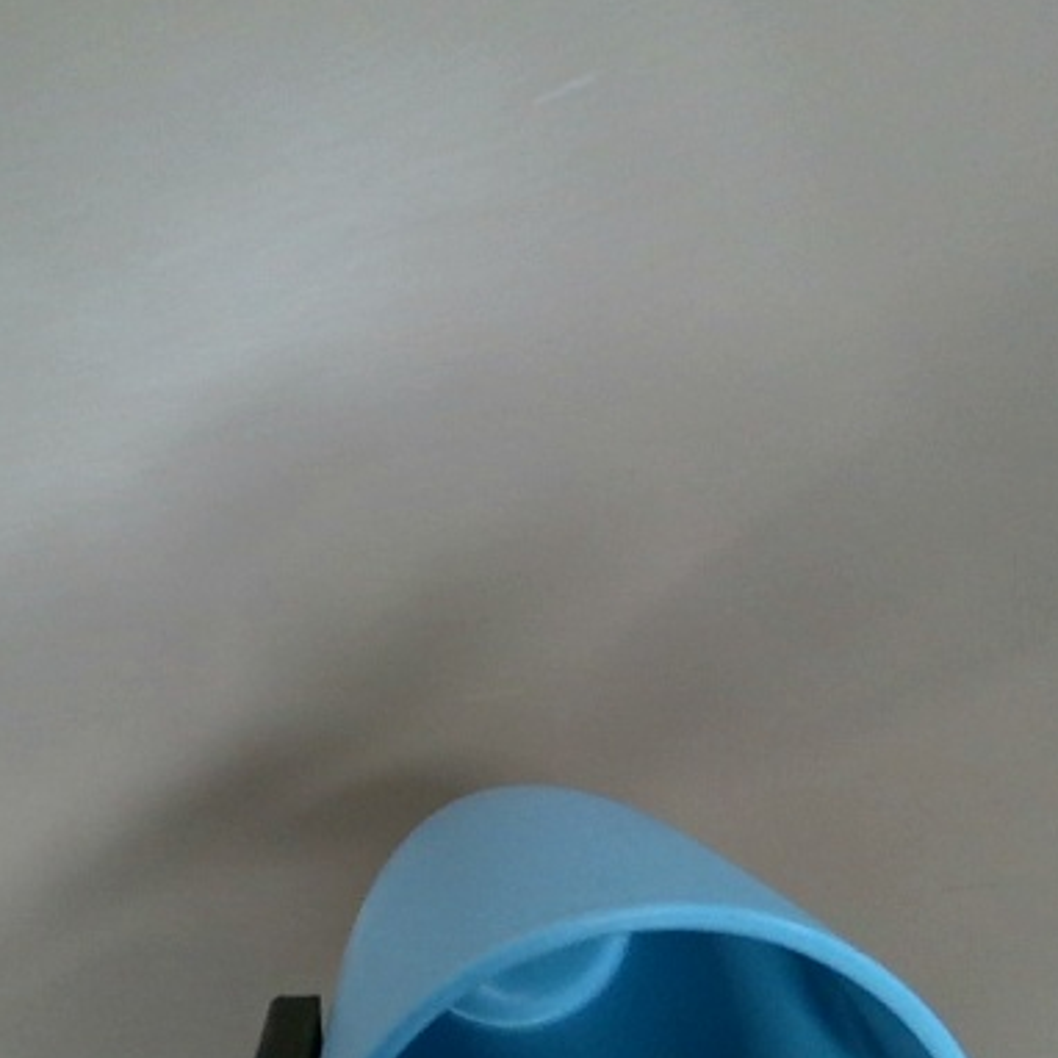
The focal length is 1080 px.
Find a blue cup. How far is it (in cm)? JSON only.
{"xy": [563, 976], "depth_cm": 23.6}
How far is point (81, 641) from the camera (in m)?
0.273
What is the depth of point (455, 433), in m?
0.272
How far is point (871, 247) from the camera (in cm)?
27.4
